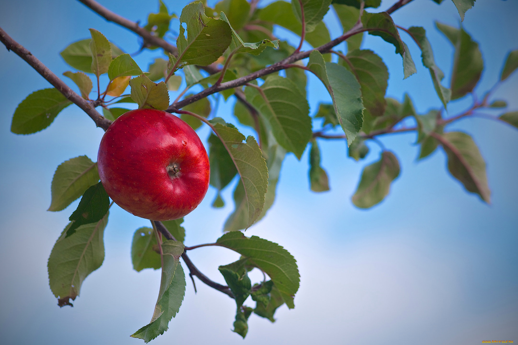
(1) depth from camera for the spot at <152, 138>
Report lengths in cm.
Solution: That's 24.3cm.
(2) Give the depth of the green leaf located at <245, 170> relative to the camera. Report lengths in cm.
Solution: 29.0cm from the camera.
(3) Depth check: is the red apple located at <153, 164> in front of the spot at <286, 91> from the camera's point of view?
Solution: Yes
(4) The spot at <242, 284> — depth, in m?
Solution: Depth: 0.281m.
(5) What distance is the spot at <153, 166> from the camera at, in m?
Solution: The depth is 0.243m.
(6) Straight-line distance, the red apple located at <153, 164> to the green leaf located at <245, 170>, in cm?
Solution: It's about 7.0cm.
